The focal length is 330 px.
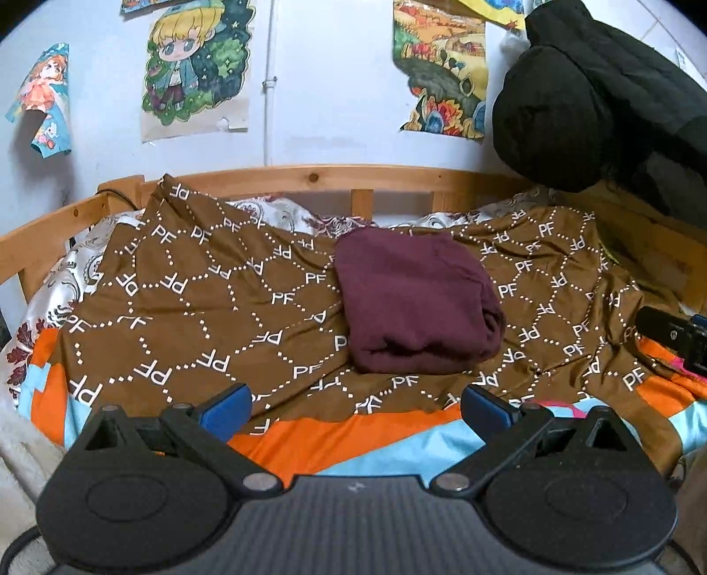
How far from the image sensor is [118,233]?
14.76 inches

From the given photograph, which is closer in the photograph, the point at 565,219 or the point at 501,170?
the point at 565,219

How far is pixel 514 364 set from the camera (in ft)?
1.220

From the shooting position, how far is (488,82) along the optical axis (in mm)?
650

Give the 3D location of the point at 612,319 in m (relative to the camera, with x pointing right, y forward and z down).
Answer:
(0.384, 0.382, 0.014)

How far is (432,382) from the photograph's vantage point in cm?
34.9

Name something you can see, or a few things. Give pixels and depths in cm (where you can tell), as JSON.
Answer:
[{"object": "black padded jacket", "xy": [601, 93]}, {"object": "folded maroon garment", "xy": [416, 305], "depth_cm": 37.6}, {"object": "wooden bed rail", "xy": [336, 177], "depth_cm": 64.6}]

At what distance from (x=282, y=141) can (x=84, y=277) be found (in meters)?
0.496

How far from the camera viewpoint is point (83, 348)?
21.8cm

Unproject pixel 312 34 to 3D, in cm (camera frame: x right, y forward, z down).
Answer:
(-9.5, 53.5, -60.4)

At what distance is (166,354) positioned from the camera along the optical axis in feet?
0.926

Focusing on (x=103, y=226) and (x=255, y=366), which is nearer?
(x=255, y=366)

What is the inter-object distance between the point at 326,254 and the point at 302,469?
1.278ft

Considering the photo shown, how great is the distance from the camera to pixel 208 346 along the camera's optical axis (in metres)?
0.326

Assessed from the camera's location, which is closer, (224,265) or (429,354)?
(429,354)

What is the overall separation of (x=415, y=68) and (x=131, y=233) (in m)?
0.688

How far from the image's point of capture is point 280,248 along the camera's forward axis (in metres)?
0.536

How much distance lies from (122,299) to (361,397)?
280mm
